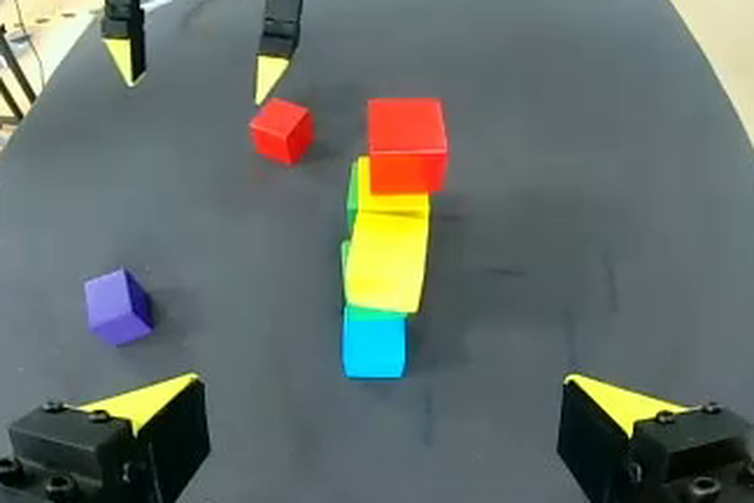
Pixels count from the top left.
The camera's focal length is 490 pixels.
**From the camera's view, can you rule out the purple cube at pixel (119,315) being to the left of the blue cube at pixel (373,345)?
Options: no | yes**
no

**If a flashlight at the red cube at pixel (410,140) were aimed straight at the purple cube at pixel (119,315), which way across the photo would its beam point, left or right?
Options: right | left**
left

